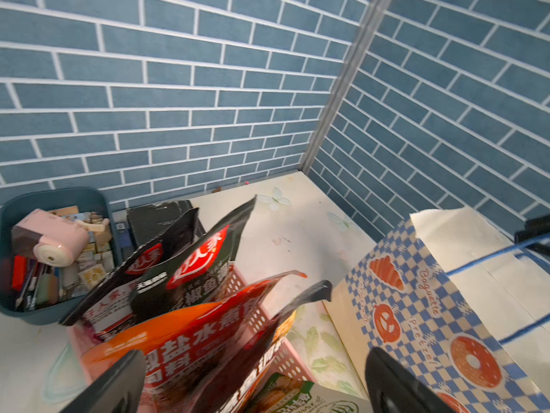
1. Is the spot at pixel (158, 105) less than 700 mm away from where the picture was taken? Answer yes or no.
yes
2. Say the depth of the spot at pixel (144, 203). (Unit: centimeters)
approximately 57.1 cm
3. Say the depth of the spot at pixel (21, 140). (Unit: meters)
approximately 0.349 m
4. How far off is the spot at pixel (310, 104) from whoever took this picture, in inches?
approximately 29.0 in
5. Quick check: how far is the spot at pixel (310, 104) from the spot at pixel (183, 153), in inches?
approximately 16.2 in
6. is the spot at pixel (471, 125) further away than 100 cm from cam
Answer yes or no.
no
